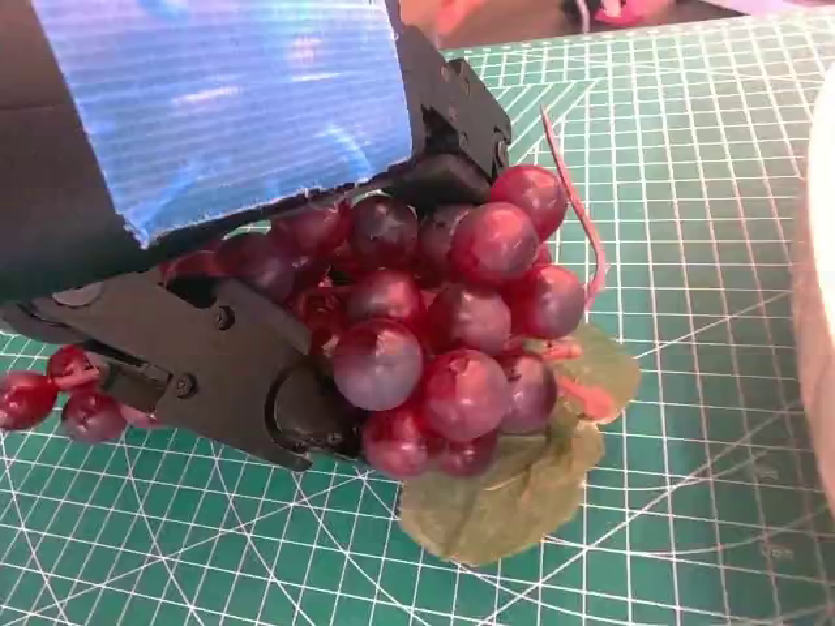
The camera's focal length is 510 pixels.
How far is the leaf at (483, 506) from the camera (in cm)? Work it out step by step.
Physical span ≈ 4.9 cm
Endpoints: (413, 539), (602, 453)
Apparent span = √((602 - 413)² + (539 - 453)²) = 208 px
Distance from the camera = focal length · physical span / apparent span = 510 · 4.9 / 208 = 12.0 cm
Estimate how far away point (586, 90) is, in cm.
20.9
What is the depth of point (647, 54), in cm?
21.5
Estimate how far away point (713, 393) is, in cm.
12.8
